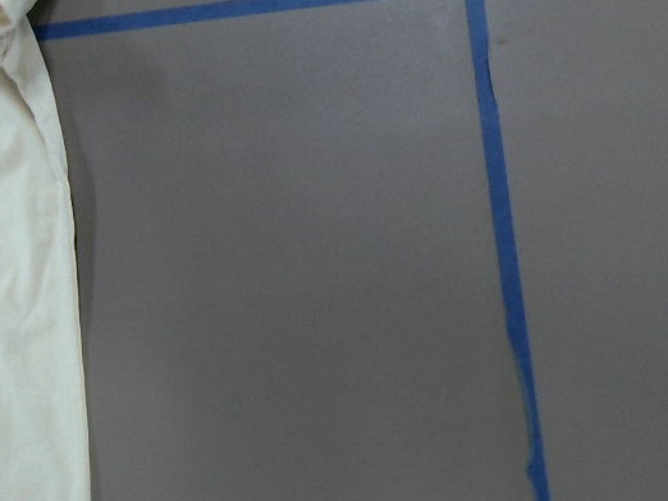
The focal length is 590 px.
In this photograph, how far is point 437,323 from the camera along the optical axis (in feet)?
0.968

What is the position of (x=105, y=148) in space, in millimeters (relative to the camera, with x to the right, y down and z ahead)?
(-124, -55, 319)

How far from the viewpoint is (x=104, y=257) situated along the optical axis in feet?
1.016

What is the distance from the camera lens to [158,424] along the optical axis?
295 mm

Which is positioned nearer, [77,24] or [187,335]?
[187,335]

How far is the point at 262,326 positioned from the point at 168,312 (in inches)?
1.97

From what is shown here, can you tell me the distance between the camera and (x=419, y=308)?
29.7cm

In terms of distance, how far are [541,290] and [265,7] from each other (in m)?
0.210

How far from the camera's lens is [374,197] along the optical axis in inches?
12.05

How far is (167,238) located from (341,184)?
0.096 m

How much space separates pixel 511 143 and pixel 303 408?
0.560ft

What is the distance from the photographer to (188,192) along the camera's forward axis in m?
0.312

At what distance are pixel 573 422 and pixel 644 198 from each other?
4.58 inches

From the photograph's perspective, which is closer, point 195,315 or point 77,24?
point 195,315

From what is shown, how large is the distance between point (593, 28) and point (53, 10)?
29.5 cm

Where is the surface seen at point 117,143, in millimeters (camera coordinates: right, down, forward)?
(-117, -58, 319)

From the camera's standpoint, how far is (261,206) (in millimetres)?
309

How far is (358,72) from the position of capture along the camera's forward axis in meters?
0.316

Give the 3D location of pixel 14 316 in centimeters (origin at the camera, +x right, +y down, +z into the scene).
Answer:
(-16.7, 3.4, 30.5)

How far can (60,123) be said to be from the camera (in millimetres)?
323

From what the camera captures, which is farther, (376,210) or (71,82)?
(71,82)
